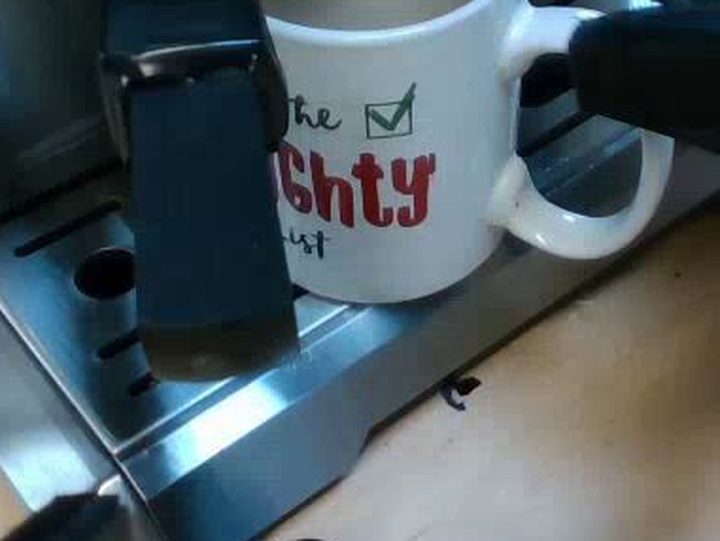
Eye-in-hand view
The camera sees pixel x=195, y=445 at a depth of 301 millimeters.
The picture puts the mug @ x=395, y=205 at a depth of 292 millimeters.
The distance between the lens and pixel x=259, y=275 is 151 millimeters.
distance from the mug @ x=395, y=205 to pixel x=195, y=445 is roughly 81 millimeters
